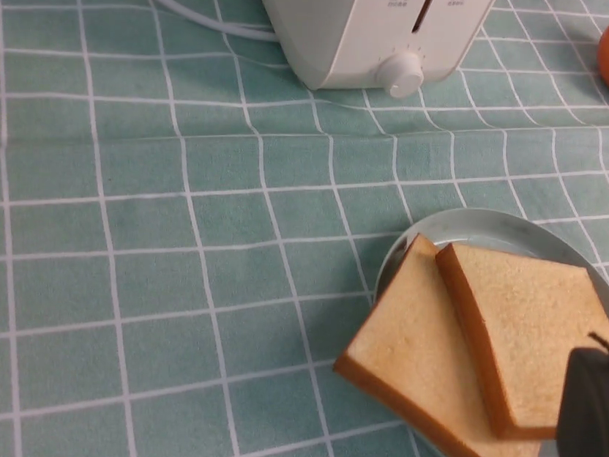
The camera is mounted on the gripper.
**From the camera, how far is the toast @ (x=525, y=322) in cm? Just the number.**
36.3

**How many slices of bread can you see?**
You can see two slices of bread.

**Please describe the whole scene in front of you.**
A table is covered with a green cloth patterned with a grid of white lines. Some sliced bread sits on a round plate at the right, and part of a white appliance with a knob and a cord is at the top. A bit of something orange-red shows at the upper right edge, and a dark gripper part is at the lower right.

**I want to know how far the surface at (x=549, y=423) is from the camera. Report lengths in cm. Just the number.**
32.4

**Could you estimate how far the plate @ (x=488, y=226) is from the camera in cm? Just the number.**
43.8

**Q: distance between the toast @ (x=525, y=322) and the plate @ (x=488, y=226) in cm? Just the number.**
9.2

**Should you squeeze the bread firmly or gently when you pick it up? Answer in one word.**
Gently

